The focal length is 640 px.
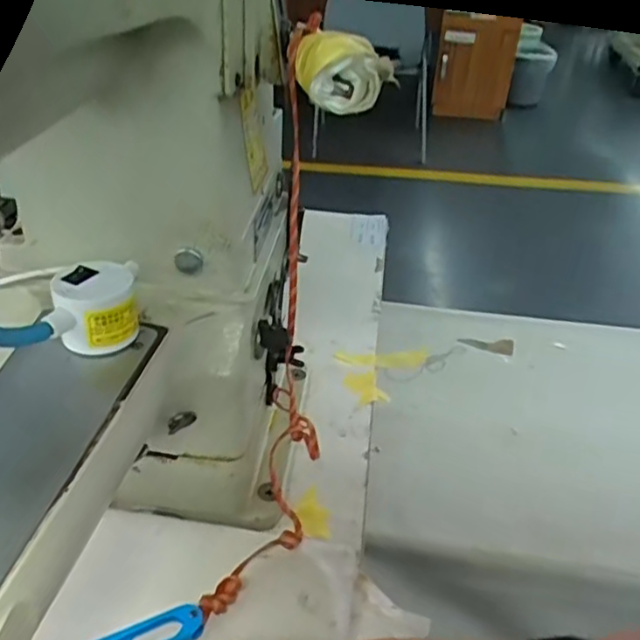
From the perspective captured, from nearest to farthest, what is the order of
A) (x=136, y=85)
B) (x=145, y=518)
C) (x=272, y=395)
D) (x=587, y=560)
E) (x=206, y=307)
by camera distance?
(x=136, y=85) < (x=206, y=307) < (x=145, y=518) < (x=272, y=395) < (x=587, y=560)

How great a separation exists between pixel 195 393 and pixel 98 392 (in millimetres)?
71

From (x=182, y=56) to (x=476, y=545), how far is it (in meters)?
0.55

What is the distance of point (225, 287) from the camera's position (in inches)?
13.18

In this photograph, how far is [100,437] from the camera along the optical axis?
0.26m

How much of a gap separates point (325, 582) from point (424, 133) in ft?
8.51

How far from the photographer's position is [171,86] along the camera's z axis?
0.28 metres

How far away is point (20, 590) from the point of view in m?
0.21

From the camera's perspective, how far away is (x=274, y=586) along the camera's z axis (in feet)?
1.14

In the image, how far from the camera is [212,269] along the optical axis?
331mm

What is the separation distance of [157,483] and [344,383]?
0.19 metres

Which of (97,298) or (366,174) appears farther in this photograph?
(366,174)

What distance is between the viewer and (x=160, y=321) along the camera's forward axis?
0.32 metres

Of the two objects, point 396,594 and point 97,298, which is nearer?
point 97,298

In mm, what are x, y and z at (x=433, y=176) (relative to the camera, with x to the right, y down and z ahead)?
(422, -536, 2392)

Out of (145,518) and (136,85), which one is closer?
(136,85)

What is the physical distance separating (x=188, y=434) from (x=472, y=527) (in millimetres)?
401

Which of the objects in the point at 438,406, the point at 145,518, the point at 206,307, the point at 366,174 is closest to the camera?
the point at 206,307

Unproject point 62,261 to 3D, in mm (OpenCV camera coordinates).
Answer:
(-134, -30, 334)

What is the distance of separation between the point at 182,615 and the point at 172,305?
6.28 inches

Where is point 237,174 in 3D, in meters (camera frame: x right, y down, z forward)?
(-0.043, -0.076, 0.334)

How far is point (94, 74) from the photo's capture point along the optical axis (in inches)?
10.73

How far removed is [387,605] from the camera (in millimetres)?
380
